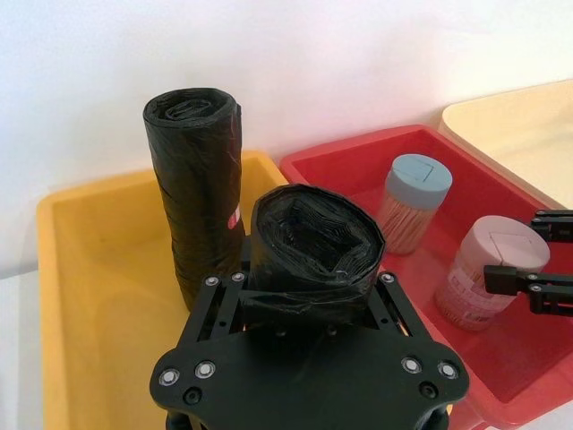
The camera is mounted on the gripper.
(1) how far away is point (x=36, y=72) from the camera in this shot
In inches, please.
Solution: About 8.2 in
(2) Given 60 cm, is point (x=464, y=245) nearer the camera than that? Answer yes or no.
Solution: Yes
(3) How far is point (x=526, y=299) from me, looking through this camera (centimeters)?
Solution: About 31.1 cm
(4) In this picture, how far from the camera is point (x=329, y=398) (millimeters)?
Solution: About 106 mm
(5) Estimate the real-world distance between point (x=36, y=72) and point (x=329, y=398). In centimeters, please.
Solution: About 23.7 cm
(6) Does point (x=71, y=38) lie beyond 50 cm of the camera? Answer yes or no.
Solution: No
